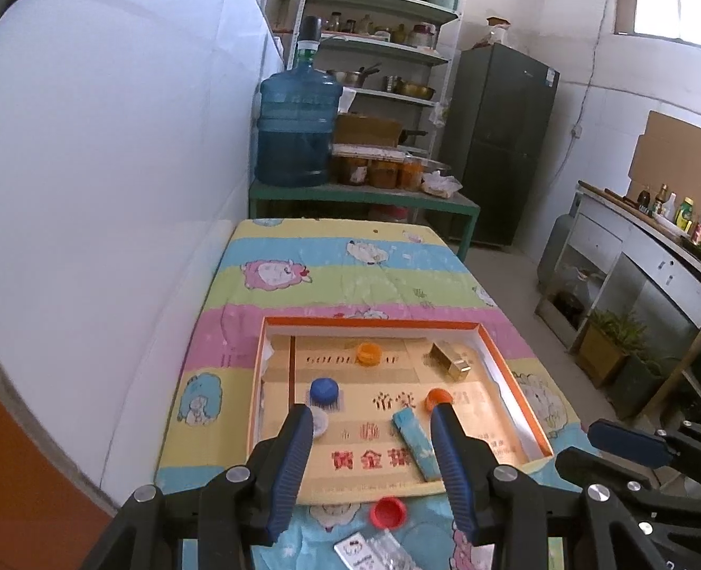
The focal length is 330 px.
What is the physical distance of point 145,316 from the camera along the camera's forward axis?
266 millimetres

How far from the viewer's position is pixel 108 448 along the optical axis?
0.545 ft

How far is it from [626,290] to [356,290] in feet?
4.498

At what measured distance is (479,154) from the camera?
6.110 feet

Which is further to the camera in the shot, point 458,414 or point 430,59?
point 430,59

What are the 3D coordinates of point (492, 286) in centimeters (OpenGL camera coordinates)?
(81.8, 0.9, -175.4)

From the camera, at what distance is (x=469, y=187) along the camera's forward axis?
1983 mm

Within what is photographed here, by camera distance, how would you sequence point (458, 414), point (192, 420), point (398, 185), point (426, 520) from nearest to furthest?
point (426, 520) < point (192, 420) < point (458, 414) < point (398, 185)

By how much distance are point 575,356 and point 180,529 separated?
1.632m

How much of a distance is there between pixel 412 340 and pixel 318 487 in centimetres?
24.2

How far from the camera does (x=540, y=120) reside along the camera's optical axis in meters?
1.737

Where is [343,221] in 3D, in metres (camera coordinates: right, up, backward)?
(-0.018, 0.159, -0.806)

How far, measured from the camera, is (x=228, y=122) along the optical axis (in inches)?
22.36

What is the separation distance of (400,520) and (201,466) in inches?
7.34

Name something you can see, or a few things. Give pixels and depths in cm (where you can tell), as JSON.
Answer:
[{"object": "kitchen counter", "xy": [657, 253]}, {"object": "blue cap", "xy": [323, 389], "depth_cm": 31.9}, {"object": "orange-rimmed shallow box", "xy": [501, 432], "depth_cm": 31.0}, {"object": "red cap", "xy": [389, 512], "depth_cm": 22.2}, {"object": "gold block", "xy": [450, 362], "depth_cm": 38.0}, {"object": "blue water jug", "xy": [296, 127]}]

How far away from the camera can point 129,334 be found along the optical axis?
23.3cm

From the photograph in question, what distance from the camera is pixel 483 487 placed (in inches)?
2.57

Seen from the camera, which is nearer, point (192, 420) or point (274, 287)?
point (192, 420)
